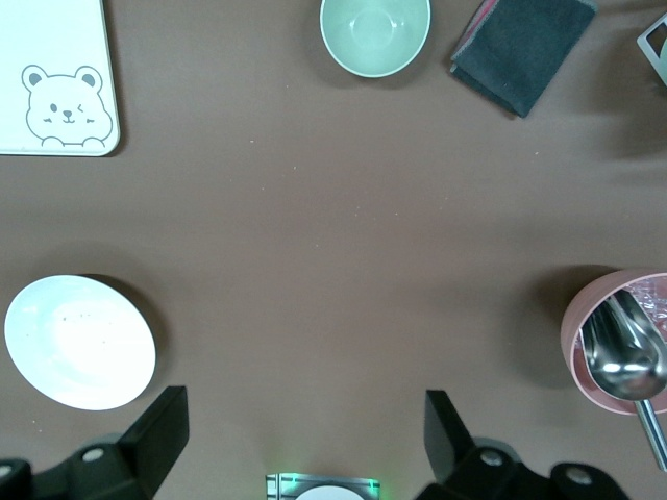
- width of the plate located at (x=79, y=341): 23 cm
